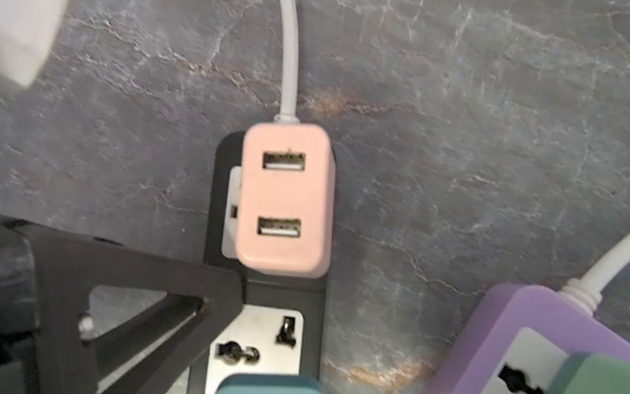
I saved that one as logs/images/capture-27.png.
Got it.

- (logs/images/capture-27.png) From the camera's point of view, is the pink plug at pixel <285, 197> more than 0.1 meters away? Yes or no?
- yes
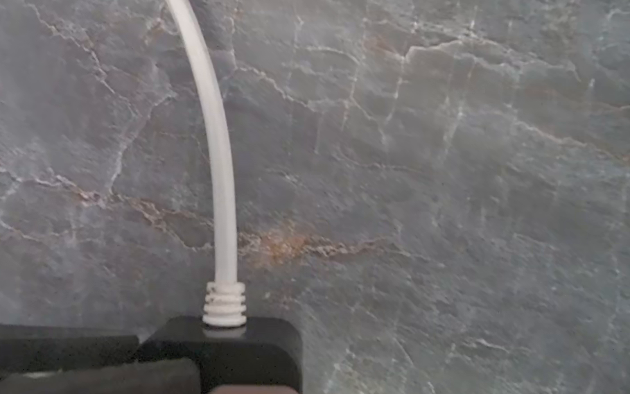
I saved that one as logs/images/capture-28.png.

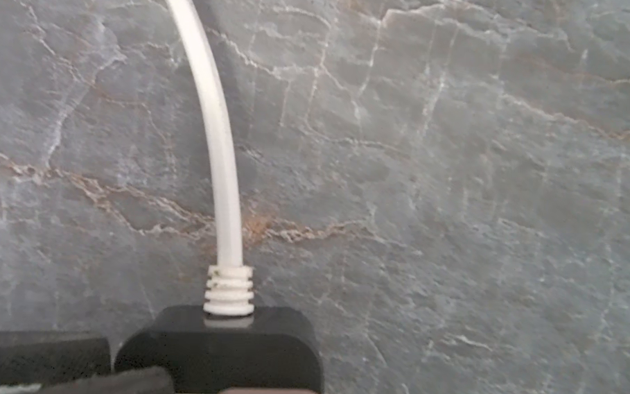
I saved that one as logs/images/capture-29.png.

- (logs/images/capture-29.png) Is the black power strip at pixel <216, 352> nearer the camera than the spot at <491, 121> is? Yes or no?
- yes
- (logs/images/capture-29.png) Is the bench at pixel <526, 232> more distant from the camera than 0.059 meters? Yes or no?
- yes
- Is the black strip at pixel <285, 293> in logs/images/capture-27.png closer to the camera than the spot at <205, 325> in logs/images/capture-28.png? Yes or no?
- no
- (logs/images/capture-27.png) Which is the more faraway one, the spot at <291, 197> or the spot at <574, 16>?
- the spot at <574, 16>
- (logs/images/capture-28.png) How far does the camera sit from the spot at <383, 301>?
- 0.158 meters
